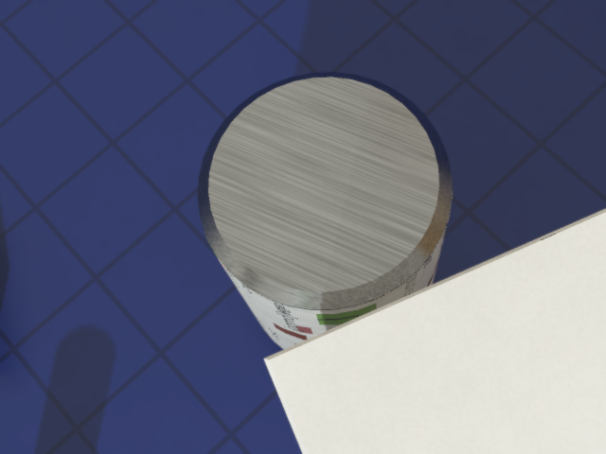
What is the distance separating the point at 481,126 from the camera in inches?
13.92

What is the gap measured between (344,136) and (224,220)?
42 mm

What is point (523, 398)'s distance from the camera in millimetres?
144

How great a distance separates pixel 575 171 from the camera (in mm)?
343

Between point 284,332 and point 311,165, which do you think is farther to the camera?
point 284,332

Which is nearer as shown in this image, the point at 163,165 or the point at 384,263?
the point at 384,263

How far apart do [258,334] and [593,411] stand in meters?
0.202

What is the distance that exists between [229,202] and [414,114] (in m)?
0.059

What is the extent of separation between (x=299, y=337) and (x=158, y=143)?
135 mm

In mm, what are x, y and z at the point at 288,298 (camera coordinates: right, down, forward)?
(-4, 20, 225)

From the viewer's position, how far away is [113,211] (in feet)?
1.167

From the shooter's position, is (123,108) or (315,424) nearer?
(315,424)

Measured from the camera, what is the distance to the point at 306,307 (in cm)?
22.6

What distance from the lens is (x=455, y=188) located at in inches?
13.60

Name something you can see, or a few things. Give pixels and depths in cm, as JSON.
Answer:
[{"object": "can", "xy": [325, 200], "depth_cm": 23.1}]

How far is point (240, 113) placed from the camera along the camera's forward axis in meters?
0.242

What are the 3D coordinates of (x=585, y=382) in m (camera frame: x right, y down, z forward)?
(0.050, 0.028, 0.144)

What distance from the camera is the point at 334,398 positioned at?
5.80 inches
